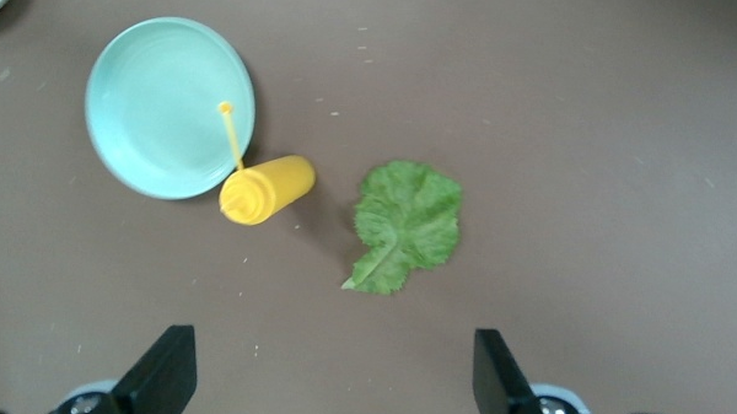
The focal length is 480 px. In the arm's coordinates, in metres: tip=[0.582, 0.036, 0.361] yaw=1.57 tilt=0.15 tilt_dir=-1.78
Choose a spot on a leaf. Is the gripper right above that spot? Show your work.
Leaf: at (409, 207)
Spot straight below the gripper: (405, 193)
Offset right in the image ≈ 0.004 m
Offset up in the image ≈ -0.014 m
Image right, in the arm's axes = (cos(yaw), sin(yaw)) = (cos(1.57), sin(1.57)) = (0.001, 1.000)
Image up, in the arm's axes = (-sin(yaw), cos(yaw)) = (-1.000, 0.001)
Move = offset right × image right + offset up × image up = 0.004 × (0.001, 1.000) + (-0.014) × (-1.000, 0.001) = (0.014, 0.004) m
Goal = tip + move = (0.582, 0.036) + (0.014, 0.004) = (0.596, 0.040) m
Length of the move = √(0.014² + 0.004²) = 0.015 m
Lined up (within 0.02 m)? 0.015 < 0.02, so yes
